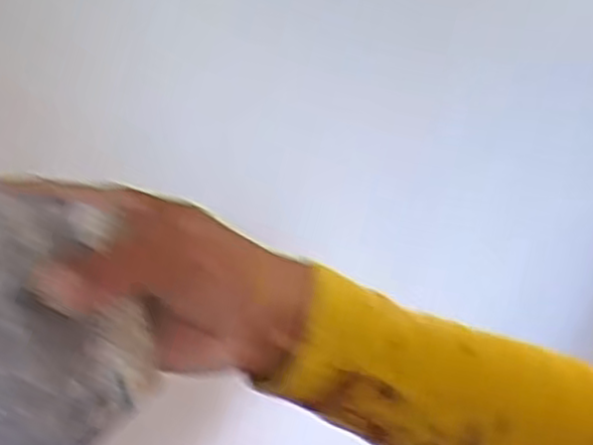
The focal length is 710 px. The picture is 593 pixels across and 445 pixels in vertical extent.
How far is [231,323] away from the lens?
0.308m

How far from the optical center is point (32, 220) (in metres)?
0.267

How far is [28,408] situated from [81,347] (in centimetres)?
3.1

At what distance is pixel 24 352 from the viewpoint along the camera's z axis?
0.848 feet

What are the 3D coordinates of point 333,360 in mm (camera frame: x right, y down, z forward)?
(18, 67, 344)

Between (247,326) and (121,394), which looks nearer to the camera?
(121,394)

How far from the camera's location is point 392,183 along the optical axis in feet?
5.445

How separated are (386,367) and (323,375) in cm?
3.2

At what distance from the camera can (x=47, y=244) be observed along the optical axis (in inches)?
10.58

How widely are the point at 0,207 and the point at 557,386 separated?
0.305m

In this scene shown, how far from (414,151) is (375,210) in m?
0.251

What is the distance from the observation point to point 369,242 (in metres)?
1.863

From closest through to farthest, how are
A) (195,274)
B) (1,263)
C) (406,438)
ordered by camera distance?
(1,263)
(195,274)
(406,438)

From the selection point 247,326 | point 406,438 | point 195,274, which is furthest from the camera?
point 406,438

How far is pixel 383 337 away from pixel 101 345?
0.472ft

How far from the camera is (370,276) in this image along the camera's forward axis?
6.513 feet

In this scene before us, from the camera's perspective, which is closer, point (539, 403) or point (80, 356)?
point (80, 356)

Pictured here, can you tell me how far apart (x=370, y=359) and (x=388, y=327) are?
20 millimetres

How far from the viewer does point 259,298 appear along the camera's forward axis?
30.6 cm

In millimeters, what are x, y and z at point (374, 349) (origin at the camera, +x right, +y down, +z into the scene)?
(38, 62, 350)

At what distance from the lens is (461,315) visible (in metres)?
2.170

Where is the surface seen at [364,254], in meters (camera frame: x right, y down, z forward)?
(0.176, 0.087, 1.895)
